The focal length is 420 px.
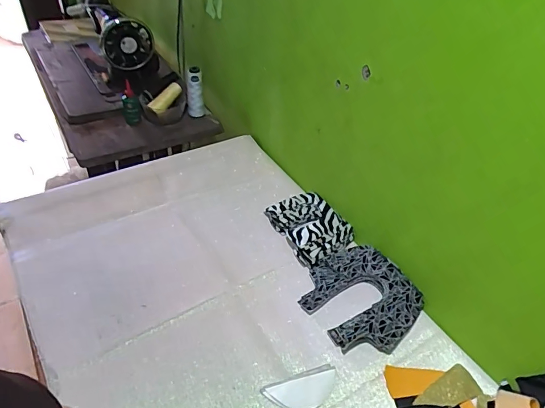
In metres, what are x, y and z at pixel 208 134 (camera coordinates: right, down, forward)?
(-0.183, -0.198, 1.196)

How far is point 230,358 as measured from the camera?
674 mm

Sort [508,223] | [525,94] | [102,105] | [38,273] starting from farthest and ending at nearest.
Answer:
[102,105] > [38,273] > [508,223] > [525,94]

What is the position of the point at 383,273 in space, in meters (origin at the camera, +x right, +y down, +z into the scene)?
(0.208, 0.129, 0.781)

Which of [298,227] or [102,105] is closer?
[298,227]

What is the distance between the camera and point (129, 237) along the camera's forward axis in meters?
0.864

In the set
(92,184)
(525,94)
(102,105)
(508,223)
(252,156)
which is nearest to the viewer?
(525,94)

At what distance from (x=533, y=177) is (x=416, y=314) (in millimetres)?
315

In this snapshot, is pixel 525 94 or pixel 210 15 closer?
pixel 525 94

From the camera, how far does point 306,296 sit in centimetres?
75.9

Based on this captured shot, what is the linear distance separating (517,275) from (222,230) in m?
0.543

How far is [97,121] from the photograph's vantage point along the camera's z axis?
114.8 cm

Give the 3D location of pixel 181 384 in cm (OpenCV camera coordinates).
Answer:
(-13.8, 27.5, 63.4)

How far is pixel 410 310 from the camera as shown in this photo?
735 mm

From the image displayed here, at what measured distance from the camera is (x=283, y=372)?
25.92 inches

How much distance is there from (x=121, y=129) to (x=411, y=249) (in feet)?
2.660

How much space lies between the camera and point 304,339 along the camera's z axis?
27.80 inches

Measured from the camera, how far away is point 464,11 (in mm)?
546

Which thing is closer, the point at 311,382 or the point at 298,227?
the point at 311,382

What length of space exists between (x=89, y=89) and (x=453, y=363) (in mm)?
1219

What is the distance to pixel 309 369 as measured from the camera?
665 millimetres

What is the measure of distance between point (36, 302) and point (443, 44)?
2.548 feet

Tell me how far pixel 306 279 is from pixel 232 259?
0.151 metres
